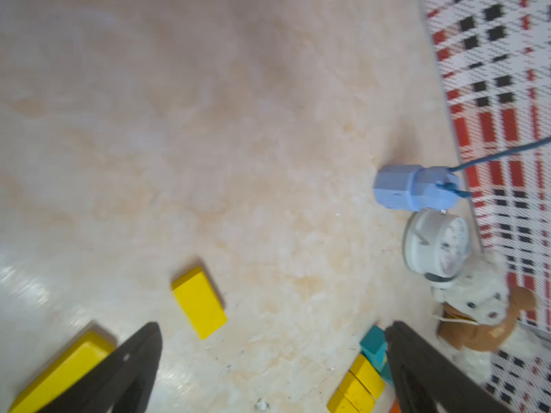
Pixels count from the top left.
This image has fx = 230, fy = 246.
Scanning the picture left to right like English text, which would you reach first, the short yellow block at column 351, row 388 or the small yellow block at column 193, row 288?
The small yellow block.
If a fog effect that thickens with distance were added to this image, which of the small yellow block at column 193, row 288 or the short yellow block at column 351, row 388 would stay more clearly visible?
The small yellow block.
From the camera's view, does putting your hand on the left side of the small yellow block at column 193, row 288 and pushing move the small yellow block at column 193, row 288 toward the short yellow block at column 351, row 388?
Yes.
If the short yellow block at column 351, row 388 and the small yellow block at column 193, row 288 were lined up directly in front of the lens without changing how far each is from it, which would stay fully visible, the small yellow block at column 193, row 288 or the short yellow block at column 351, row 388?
The small yellow block.
